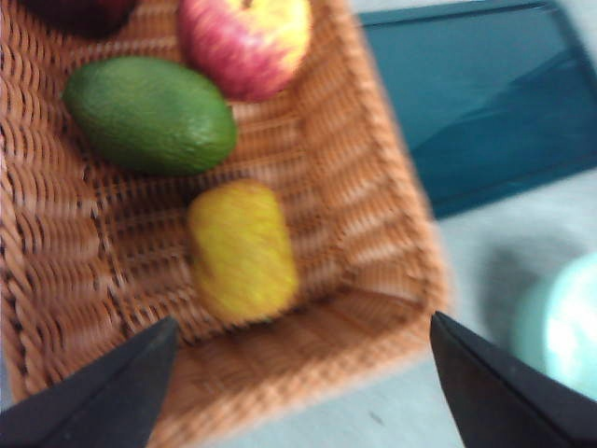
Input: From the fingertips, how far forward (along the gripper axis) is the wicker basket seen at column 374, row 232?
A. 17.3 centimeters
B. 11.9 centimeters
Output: B. 11.9 centimeters
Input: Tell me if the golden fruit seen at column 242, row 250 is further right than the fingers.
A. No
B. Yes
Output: A. No
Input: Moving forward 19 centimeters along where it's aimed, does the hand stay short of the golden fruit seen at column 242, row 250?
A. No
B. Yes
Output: A. No
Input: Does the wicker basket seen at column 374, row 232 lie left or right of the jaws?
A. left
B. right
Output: B. right
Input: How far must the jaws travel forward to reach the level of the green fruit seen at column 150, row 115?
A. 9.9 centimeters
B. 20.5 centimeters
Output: A. 9.9 centimeters
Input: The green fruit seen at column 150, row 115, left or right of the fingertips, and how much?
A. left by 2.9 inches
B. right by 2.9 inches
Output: A. left by 2.9 inches
